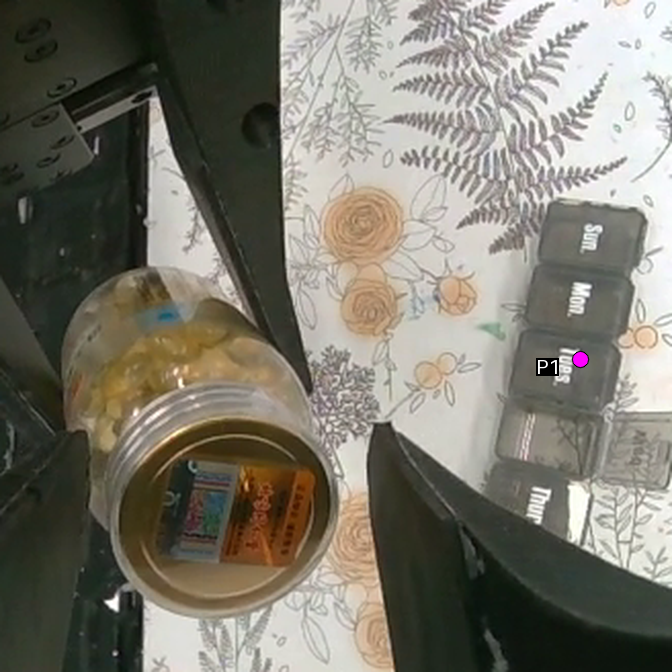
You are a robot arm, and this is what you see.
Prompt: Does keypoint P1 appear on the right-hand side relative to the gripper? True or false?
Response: True.

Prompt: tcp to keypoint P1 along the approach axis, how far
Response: 4.8 inches.

